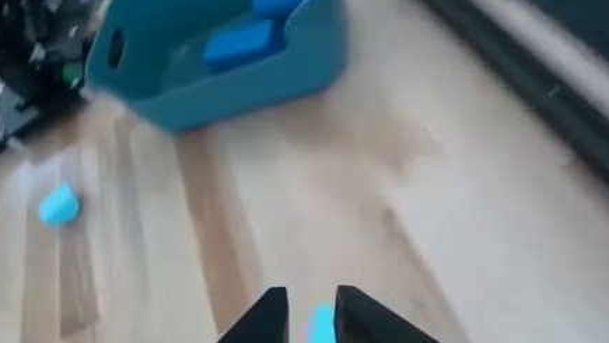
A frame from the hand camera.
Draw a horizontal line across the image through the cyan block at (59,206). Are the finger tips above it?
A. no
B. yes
A
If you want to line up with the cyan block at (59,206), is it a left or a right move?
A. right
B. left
B
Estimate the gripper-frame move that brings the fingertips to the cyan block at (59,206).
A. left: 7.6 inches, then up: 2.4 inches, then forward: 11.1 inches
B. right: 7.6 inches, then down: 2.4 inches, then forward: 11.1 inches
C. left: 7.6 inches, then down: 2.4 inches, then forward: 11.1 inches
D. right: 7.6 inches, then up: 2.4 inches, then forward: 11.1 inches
C
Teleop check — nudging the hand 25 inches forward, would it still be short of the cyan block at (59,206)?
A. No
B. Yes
A
